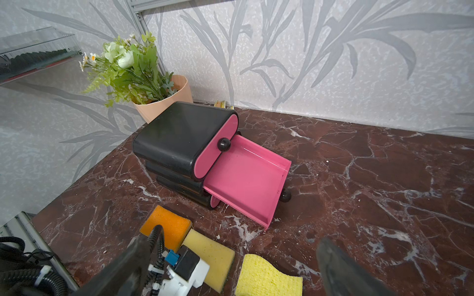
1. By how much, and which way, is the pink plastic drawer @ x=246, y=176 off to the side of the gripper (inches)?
Probably 1.3 inches to the right.
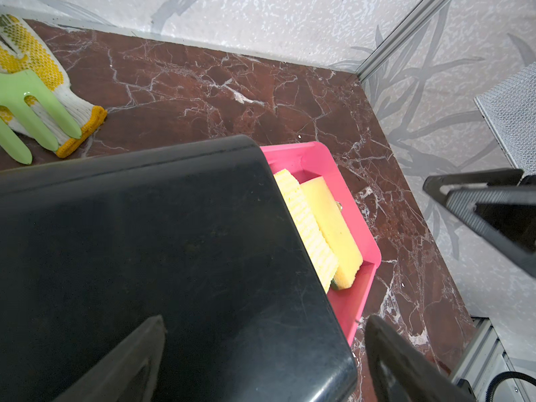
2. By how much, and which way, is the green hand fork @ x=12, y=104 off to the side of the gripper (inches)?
Probably 10.7 inches to the left.
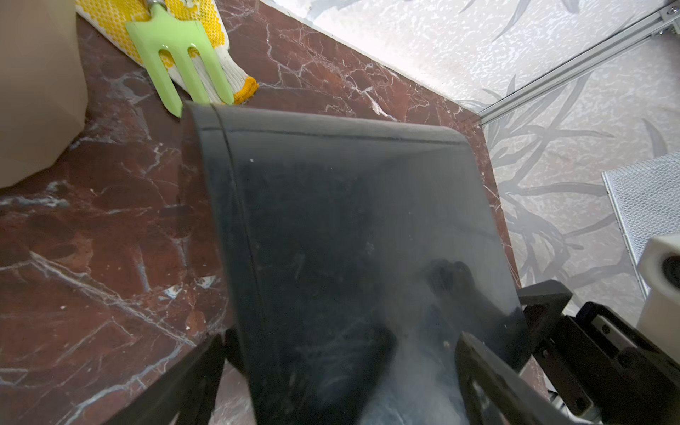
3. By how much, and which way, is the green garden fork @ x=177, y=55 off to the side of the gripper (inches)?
Probably 6.5 inches to the left.
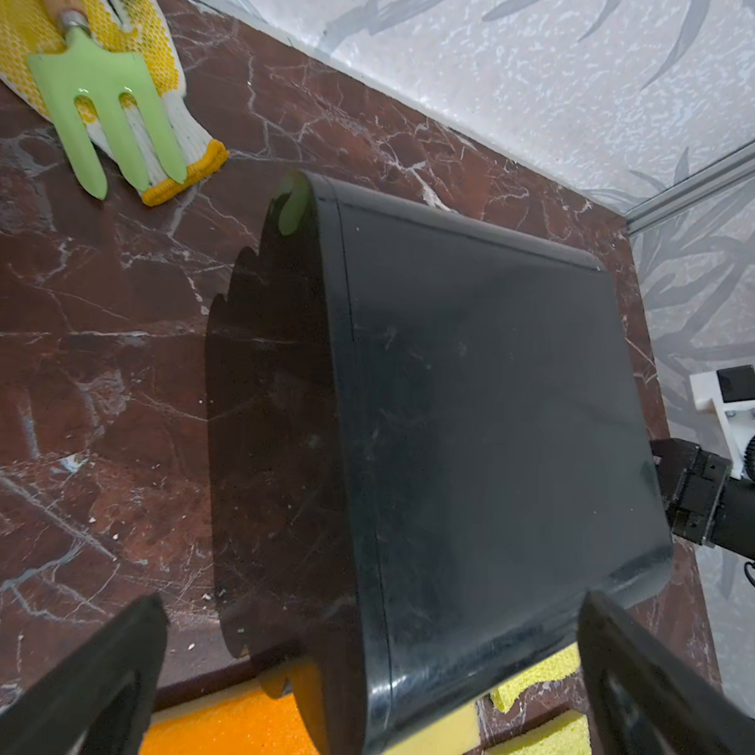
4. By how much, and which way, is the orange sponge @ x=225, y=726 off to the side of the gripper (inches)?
Probably 3.2 inches to the left.
